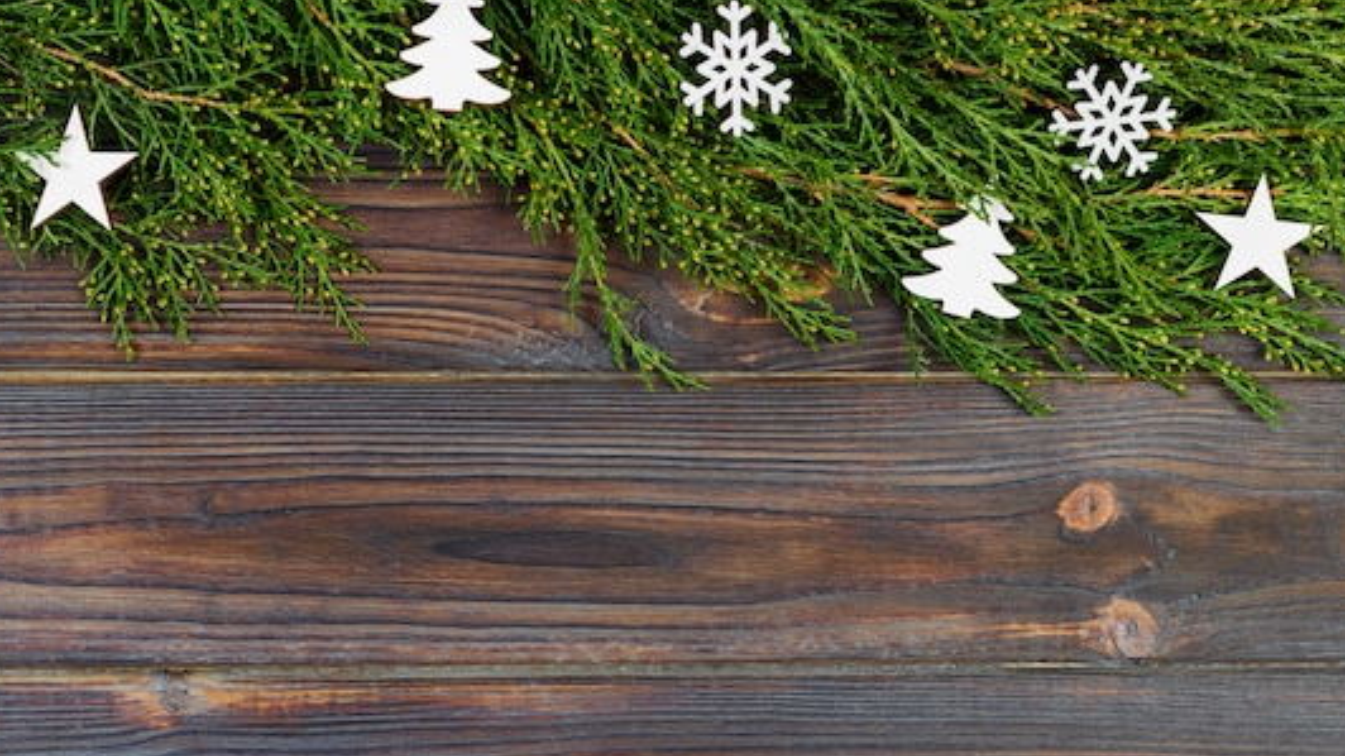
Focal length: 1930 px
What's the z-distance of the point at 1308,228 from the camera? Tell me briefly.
Its depth is about 64 cm.

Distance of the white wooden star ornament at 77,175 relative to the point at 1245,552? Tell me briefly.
I'd say 41 cm.

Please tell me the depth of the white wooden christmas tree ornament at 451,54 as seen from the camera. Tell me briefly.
Approximately 63 cm.

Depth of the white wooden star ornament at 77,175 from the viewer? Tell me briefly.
I'd say 63 cm.

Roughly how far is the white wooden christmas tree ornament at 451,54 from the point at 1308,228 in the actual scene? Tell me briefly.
roughly 29 cm

